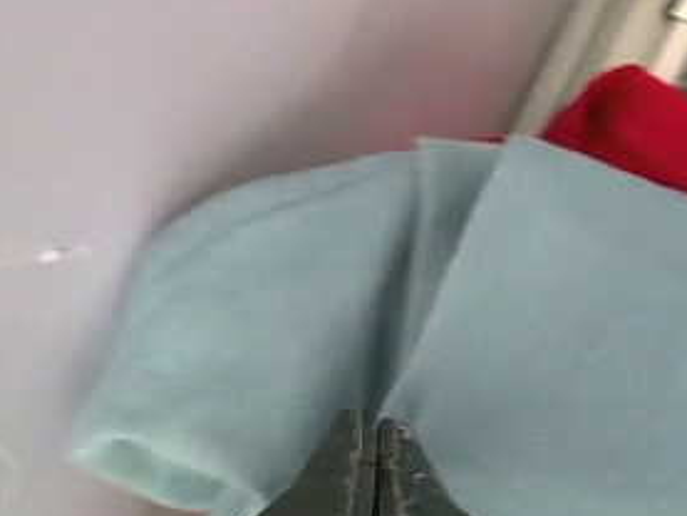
What's the camera's distance to point 303,226?
A: 61.2 centimetres B: 17.2 centimetres C: 32.4 centimetres
B: 17.2 centimetres
distance camera point 157,427
A: 9.5 centimetres B: 15.4 centimetres
B: 15.4 centimetres
Work out how far point 179,197 is from the camera's viewpoint.
A: 52.6 centimetres B: 30.8 centimetres C: 10.5 centimetres D: 18.0 centimetres
D: 18.0 centimetres
Not the pixel distance, the real one: how far is point 303,226 from point 531,279?
A: 4.1 centimetres B: 2.3 centimetres
A: 4.1 centimetres
Give me the depth of point 274,489.
A: 31.3 centimetres B: 15.2 centimetres
B: 15.2 centimetres
how much farther is point 566,475 compared to point 298,504
A: 5.5 centimetres B: 2.2 centimetres C: 3.5 centimetres
A: 5.5 centimetres
